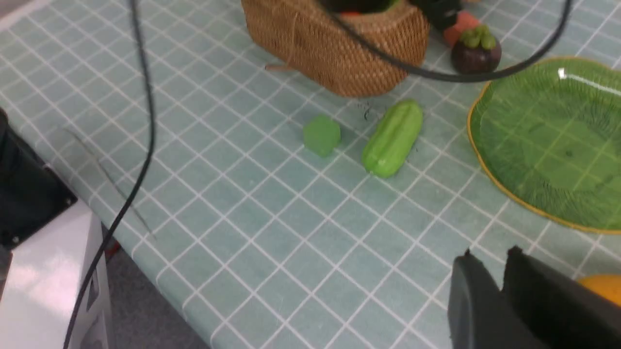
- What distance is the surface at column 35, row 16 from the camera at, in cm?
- That's 77.2 cm.
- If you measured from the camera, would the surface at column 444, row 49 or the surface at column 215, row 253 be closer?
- The surface at column 215, row 253 is the nearer one.
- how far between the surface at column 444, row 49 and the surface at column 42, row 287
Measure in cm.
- Somewhere around 61.3 cm.
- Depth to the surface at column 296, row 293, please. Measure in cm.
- 46.9 cm from the camera.
